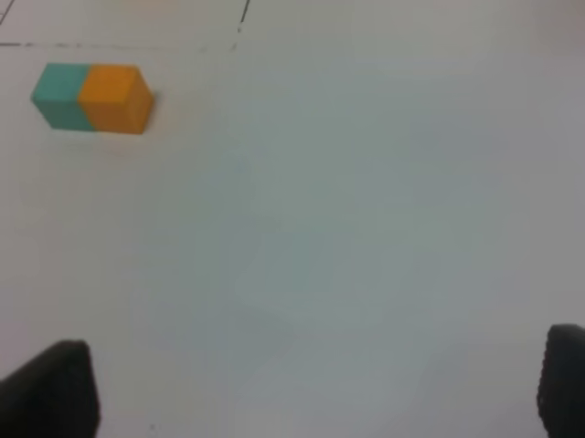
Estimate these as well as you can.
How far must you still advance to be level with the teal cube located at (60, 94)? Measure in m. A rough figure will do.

About 0.34 metres along the axis.

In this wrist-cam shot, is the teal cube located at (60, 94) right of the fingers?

Nope.

